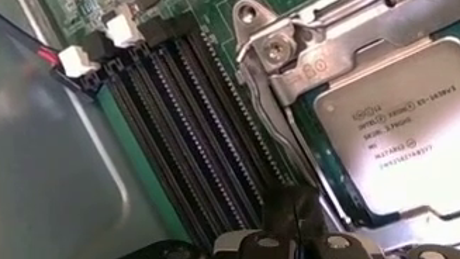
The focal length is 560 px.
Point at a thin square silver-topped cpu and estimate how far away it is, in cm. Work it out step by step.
Pixel: (415, 130)
Edge pixels: (381, 59), (458, 212)
Span in the image = sqrt((458 - 381)^2 + (212 - 59)^2) = 171 px
Real span ≈ 4.5 cm
Distance from the camera = focal length * real span / span in the image = 560 * 4.5 / 171 = 14.7 cm
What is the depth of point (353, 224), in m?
0.156
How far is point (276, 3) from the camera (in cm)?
15.7
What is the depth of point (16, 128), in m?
0.159
